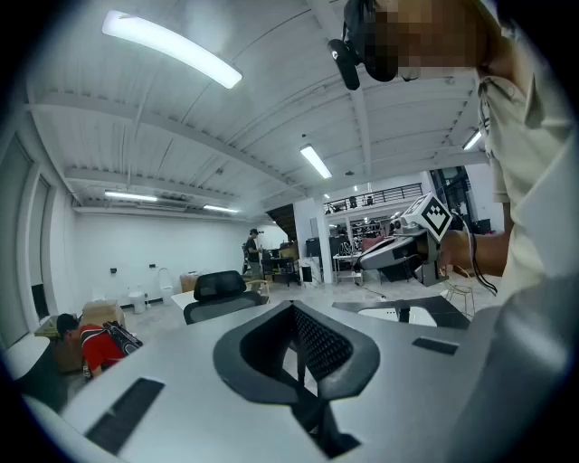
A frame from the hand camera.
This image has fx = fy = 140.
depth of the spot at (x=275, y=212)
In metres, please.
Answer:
I'd say 5.140 metres.
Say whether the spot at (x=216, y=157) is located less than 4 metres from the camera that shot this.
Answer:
Yes.
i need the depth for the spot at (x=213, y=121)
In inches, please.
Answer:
That's 54.3 inches.
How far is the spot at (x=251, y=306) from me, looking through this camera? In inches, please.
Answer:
That's 35.6 inches.
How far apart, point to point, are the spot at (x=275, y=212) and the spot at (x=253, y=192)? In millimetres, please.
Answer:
1454 millimetres or so.
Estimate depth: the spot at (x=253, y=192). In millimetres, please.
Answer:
Its depth is about 3856 millimetres.
